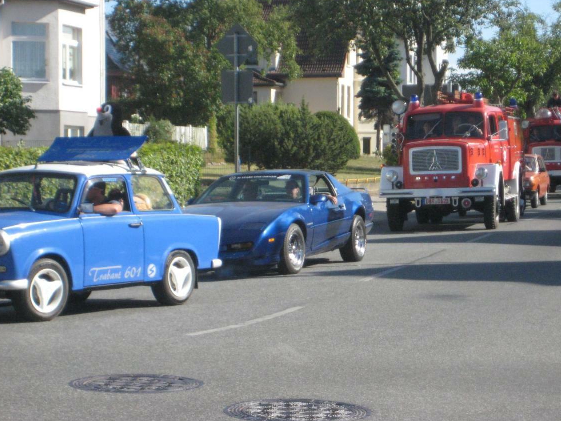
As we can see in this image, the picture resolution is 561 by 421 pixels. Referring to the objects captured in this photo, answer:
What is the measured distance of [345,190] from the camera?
52.4ft

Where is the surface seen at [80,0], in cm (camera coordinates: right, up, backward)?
(-643, 676, -3290)

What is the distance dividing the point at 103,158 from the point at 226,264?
117 inches

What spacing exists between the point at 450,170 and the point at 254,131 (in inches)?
432

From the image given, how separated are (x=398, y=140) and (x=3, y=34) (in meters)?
14.9

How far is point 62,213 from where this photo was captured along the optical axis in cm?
1000

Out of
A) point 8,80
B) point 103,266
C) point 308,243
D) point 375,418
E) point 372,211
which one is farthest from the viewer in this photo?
point 8,80

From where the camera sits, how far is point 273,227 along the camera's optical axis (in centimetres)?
1335

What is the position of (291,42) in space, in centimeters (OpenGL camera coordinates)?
(62, 1000, -6072)

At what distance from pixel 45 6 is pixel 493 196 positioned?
16790mm

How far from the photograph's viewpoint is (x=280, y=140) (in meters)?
31.8

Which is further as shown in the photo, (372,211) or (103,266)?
(372,211)

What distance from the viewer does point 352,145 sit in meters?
51.4

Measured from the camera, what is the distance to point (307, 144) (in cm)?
3195

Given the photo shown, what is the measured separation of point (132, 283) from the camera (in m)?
10.5

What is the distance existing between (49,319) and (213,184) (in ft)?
18.7

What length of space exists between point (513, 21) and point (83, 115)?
1820 centimetres

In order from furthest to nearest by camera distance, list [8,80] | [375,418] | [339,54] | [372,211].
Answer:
1. [339,54]
2. [8,80]
3. [372,211]
4. [375,418]

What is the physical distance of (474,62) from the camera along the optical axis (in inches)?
2241

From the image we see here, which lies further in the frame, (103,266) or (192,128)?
(192,128)

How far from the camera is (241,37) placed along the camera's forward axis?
1886 cm

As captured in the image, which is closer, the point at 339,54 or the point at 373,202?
the point at 373,202

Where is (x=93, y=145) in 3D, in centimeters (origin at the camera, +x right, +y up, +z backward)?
(-206, 71, -1123)
